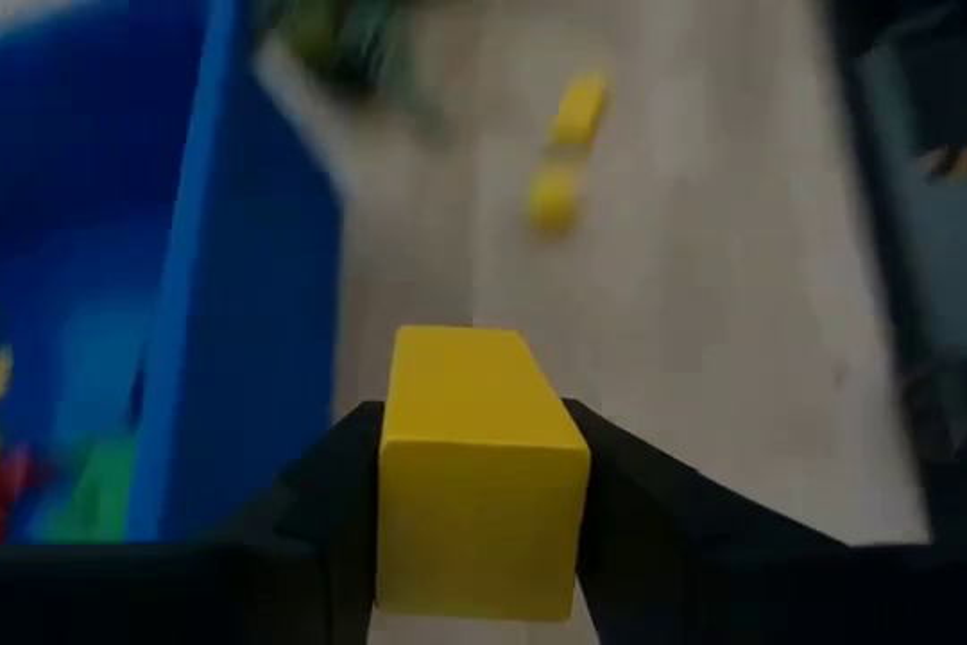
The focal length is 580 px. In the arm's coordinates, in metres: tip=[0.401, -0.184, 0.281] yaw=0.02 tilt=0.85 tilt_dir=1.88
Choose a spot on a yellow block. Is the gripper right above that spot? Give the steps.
Yellow block: pixel (482, 470)
Going straight down, the gripper lands at: (472, 428)
Offset right in the picture ≈ 0.007 m
Offset up in the picture ≈ -0.013 m
Picture right, in the arm's axes = (cos(yaw), sin(yaw)) = (cos(0.02), sin(0.02)) = (1.000, 0.020)
Picture up, in the arm's axes = (-sin(yaw), cos(yaw)) = (-0.020, 1.000)
Move = offset right × picture right + offset up × picture up = 0.007 × (1.000, 0.020) + (-0.013) × (-0.020, 1.000) = (0.007, -0.013) m
Target = tip + move = (0.401, -0.184) + (0.007, -0.013) = (0.408, -0.197) m
Length of the move = √(0.007² + (-0.013)²) = 0.015 m
Lined up (within 0.02 m)? 0.015 < 0.02, so yes
